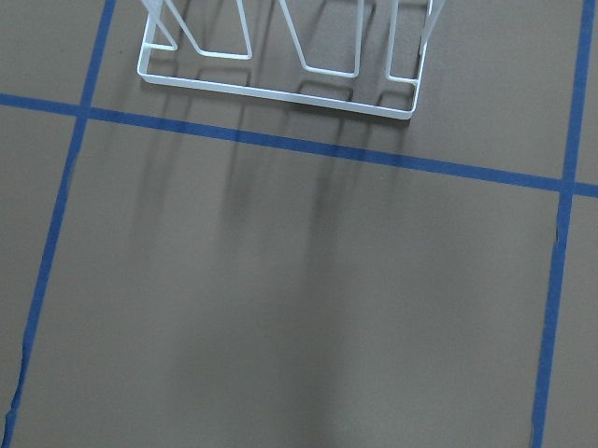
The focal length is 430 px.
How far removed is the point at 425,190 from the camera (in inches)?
13.48

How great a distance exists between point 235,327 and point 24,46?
0.308 metres

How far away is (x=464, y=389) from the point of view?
32.5cm

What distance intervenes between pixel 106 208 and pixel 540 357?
36.0 cm

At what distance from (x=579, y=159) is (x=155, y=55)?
13.99 inches

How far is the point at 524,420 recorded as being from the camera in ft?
1.050

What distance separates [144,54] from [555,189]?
1.158 ft

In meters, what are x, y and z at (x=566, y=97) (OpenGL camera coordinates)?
(0.212, 0.100, -0.343)

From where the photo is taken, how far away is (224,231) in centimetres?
34.9

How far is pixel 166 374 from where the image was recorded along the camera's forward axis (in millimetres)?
340

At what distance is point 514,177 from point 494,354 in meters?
0.137

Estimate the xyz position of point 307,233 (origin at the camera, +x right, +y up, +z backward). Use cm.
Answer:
(0.6, -0.9, -34.5)

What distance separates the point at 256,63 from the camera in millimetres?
362

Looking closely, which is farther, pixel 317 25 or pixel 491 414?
pixel 317 25

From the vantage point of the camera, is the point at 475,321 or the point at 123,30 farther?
the point at 123,30

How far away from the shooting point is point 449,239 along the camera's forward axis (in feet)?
1.107

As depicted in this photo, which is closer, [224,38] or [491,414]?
[491,414]

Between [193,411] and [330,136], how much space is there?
0.242 meters

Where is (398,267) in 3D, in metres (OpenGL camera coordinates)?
(0.077, -0.035, -0.338)

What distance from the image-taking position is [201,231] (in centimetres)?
35.0

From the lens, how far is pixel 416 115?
1.145 ft
